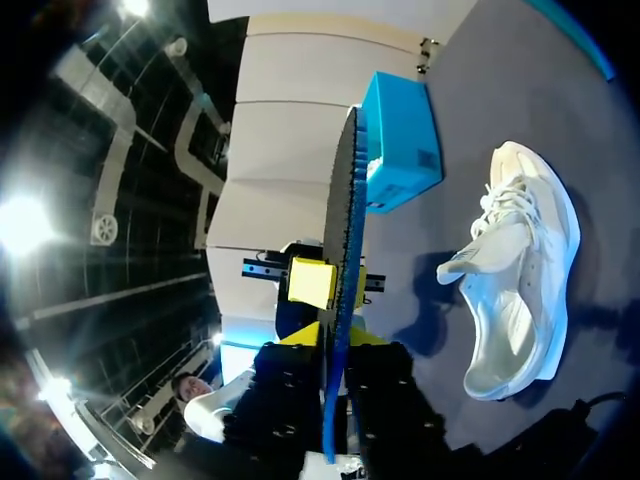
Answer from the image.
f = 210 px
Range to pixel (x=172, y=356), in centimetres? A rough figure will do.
366 cm.
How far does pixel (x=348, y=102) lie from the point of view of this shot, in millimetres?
1695 mm.
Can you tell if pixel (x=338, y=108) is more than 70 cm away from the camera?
Yes.
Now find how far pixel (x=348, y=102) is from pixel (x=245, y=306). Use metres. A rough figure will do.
2.22 m.
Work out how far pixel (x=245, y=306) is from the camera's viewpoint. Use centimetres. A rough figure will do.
186 cm.
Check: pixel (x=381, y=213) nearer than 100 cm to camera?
Yes.
